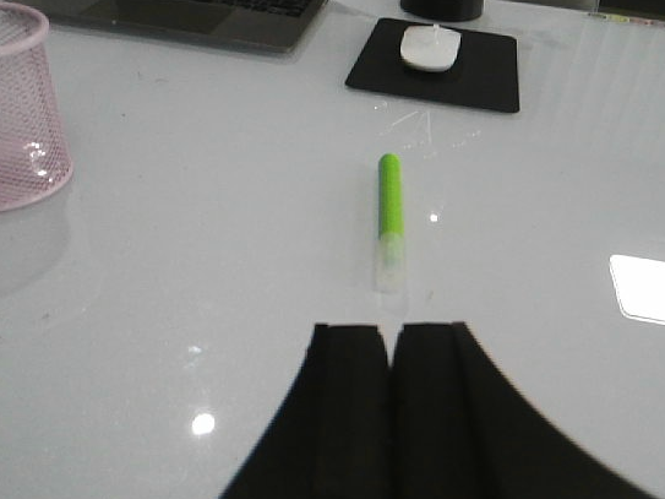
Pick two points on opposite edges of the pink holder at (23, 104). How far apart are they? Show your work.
Real size ≈ 11.8 cm
Edge pixels: (32, 9), (32, 202)
Size in the image = 202 − 9 = 193 px
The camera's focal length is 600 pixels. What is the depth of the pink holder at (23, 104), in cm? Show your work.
Distance = focal length × real size ÷ size in the image = 600 × 11.8 ÷ 193 = 36.7 cm
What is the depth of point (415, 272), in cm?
36.3
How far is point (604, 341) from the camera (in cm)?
33.2
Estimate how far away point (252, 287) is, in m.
0.339
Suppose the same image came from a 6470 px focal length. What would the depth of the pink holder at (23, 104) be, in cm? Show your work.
Distance = focal length × real size ÷ size in the image = 6470 × 11.8 ÷ 193 = 395.6 cm
